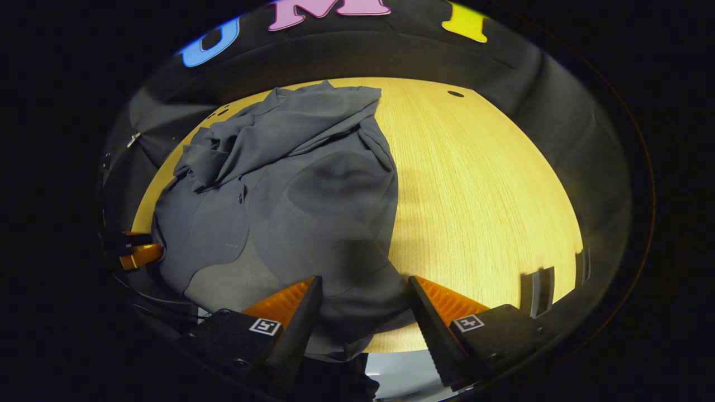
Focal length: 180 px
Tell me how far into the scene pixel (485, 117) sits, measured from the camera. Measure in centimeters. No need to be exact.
30 centimeters or so.
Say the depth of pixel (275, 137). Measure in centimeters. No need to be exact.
Pixel (275, 137) sits about 21 centimeters away.
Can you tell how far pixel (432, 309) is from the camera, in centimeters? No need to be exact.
8 centimeters, roughly.
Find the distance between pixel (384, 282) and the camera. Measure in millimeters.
I'd say 134 millimeters.
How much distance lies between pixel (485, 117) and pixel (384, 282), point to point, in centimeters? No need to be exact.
45 centimeters
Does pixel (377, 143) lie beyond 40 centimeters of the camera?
No.
